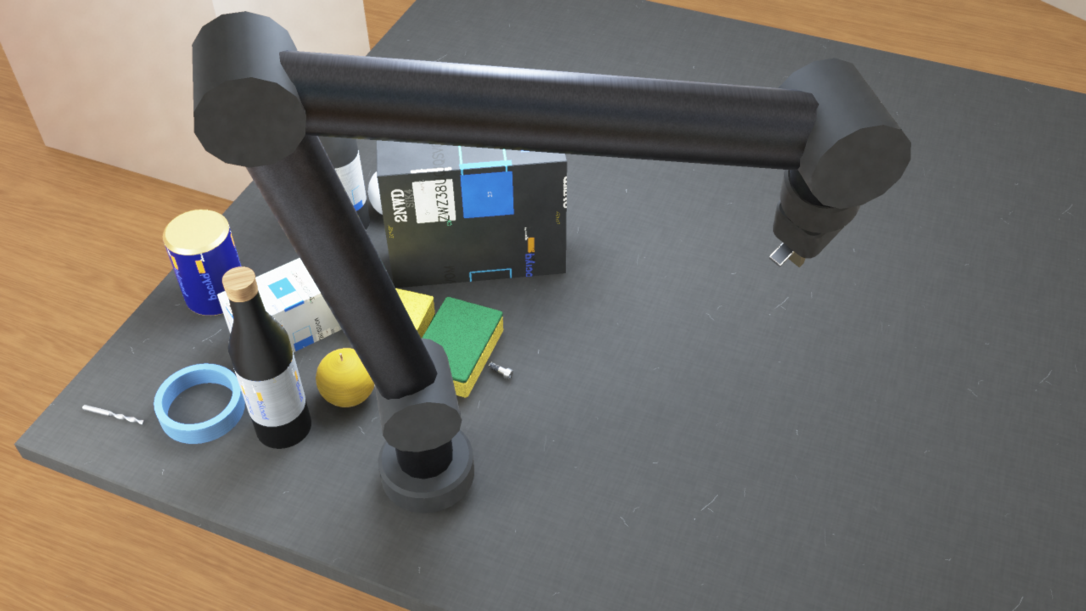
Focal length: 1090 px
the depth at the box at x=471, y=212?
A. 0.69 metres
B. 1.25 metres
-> B. 1.25 metres
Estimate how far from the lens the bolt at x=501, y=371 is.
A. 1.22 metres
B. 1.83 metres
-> A. 1.22 metres
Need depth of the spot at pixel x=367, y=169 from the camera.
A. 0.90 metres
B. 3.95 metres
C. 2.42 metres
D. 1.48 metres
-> D. 1.48 metres
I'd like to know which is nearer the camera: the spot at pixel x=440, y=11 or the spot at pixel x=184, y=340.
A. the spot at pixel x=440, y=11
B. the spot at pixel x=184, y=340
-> B. the spot at pixel x=184, y=340
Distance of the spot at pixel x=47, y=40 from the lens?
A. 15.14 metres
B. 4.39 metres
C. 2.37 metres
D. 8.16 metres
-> C. 2.37 metres
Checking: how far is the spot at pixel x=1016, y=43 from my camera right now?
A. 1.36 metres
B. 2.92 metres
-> B. 2.92 metres
